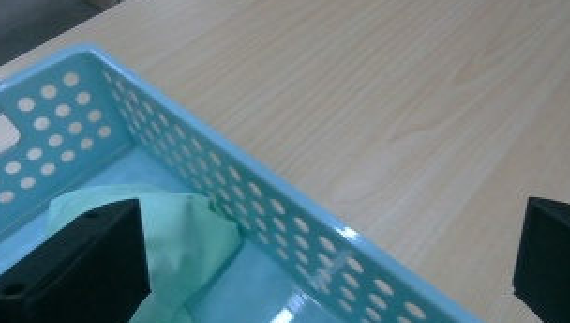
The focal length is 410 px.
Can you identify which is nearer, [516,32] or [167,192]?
[167,192]

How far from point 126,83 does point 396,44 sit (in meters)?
0.242

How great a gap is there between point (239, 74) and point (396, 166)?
0.163 meters

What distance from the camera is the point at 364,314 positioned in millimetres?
194

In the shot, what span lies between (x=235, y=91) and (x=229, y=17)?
11.3 centimetres

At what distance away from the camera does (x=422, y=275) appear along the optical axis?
0.235 metres

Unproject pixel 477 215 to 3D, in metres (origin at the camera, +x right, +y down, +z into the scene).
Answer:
(0.125, 0.035, 0.257)

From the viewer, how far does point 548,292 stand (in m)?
0.079

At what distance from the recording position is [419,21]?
0.394 m

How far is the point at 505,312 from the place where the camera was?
0.217 metres

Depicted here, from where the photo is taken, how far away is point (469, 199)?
0.870ft

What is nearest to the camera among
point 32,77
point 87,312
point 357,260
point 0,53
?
point 87,312

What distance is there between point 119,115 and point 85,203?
0.215 ft

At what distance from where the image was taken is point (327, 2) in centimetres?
42.6

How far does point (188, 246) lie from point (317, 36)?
0.813 ft

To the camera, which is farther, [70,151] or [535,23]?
[535,23]

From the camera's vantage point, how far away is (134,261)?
3.38 inches

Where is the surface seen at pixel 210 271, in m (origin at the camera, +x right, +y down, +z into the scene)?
(-0.043, 0.064, 0.236)

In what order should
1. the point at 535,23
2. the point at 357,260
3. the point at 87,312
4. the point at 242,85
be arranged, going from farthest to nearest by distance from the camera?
the point at 535,23 → the point at 242,85 → the point at 357,260 → the point at 87,312

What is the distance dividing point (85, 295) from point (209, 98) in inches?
11.38

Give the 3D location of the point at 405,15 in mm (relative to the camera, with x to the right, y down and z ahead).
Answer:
(118, -142, 401)

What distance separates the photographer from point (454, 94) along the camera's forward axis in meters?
0.328

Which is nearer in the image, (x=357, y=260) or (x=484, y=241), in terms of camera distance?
(x=357, y=260)
